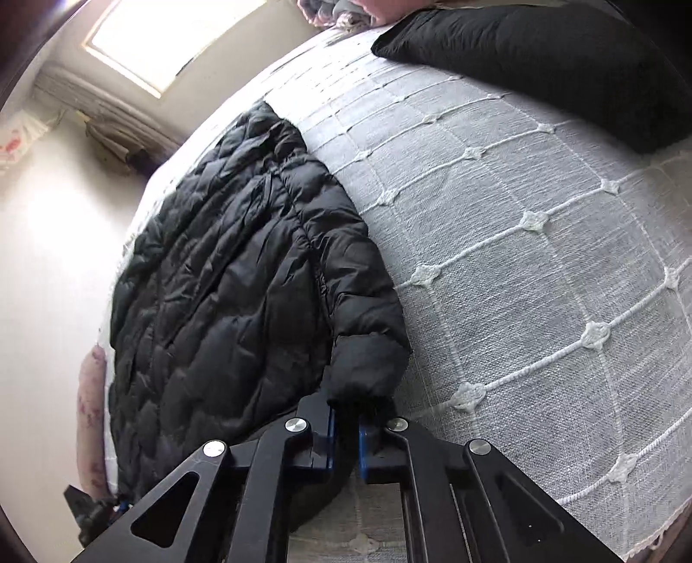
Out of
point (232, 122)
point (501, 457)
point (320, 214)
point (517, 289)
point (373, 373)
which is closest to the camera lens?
point (501, 457)

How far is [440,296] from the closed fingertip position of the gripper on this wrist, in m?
0.063

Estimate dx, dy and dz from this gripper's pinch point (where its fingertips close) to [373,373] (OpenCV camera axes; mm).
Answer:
(8, -11, -36)

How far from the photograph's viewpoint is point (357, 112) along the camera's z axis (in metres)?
0.253

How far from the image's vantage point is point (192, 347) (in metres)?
0.198

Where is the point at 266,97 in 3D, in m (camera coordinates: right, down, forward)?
(-0.209, -0.528, 0.515)

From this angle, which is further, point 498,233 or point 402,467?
point 498,233

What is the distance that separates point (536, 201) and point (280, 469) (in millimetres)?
177

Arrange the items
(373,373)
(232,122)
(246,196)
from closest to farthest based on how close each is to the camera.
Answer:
(373,373)
(246,196)
(232,122)

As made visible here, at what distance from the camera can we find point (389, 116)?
0.718 feet

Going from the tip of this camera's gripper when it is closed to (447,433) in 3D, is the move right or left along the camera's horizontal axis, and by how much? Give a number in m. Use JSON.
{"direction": "right", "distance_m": 0.047}

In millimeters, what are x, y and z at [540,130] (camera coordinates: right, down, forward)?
(142, -127, 127)

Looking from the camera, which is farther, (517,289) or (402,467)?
(517,289)

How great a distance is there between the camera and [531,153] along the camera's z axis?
0.424ft

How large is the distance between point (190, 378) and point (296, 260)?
128 millimetres

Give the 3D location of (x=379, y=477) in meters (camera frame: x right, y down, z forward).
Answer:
(0.009, 0.050, 0.065)

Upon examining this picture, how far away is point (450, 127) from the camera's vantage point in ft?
0.570

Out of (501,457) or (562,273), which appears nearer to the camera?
(501,457)

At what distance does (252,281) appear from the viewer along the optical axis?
17.7cm

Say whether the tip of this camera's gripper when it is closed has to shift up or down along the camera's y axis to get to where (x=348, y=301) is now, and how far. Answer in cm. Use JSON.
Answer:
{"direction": "up", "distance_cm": 3.7}

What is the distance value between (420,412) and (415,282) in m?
0.071

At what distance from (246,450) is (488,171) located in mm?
196

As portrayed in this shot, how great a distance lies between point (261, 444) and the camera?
0.068 metres

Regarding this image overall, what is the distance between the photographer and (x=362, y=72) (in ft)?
0.990

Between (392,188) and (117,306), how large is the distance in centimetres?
53.7

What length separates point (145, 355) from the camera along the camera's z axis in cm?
27.9
